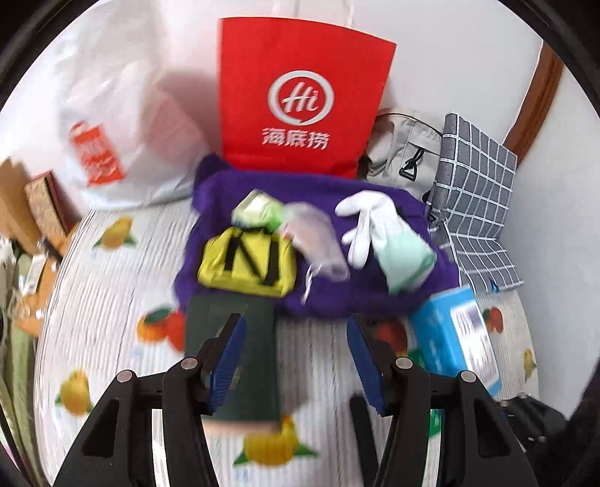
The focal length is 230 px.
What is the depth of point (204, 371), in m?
0.071
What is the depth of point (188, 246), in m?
0.240
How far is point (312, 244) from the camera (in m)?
0.261
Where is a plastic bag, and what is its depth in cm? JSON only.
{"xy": [136, 151], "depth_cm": 20.3}
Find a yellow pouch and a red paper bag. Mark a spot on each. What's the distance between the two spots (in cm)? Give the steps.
Yellow pouch: pixel (242, 261), depth ≈ 25.5 cm
Red paper bag: pixel (300, 85), depth ≈ 23.6 cm
Gap across the image ≈ 23.8 cm
Depth gap = 25.5 - 23.6 = 1.9 cm
Distance = sqrt(gap across the image^2 + depth gap^2) = sqrt(23.8^2 + 1.9^2) = 23.9 cm
